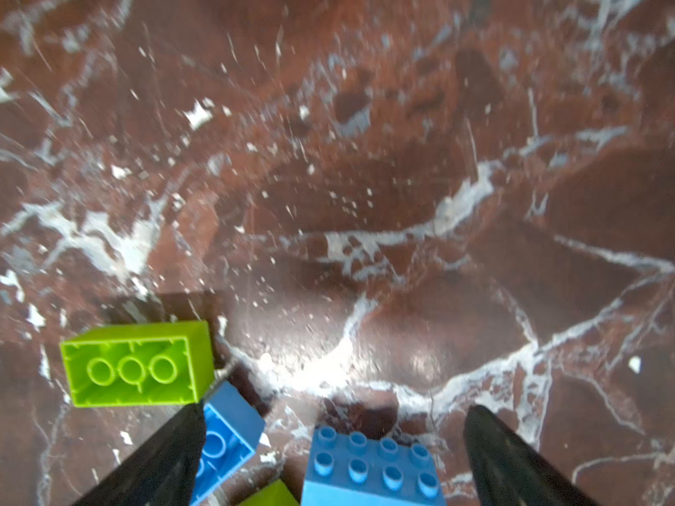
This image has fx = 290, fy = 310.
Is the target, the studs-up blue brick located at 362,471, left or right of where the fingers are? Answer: From what I can see, right.
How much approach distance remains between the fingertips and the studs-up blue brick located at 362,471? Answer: Around 15 mm forward.
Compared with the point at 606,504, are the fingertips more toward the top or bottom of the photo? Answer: The fingertips are nearer the top of the photo than the point at 606,504.
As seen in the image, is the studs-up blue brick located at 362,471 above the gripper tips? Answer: No.
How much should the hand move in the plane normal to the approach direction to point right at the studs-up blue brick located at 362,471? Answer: You'd move 16 mm right and 58 mm down.
